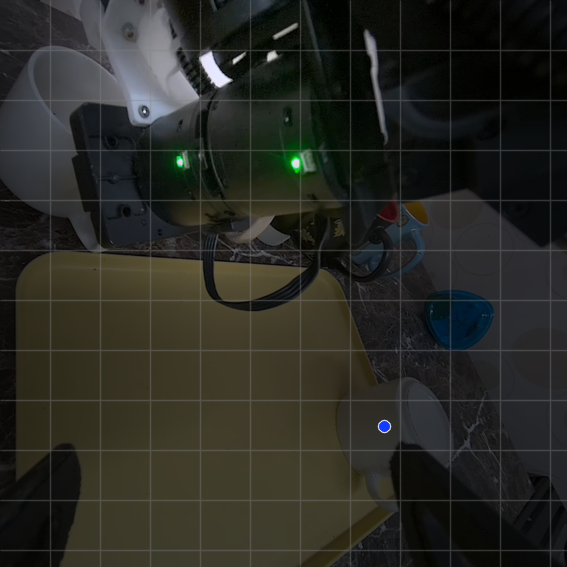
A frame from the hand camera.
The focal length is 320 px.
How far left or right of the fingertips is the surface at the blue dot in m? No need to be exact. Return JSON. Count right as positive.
{"right_m": 0.14}
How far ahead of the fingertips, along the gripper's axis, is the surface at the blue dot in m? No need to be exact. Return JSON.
{"answer_m": 0.15}
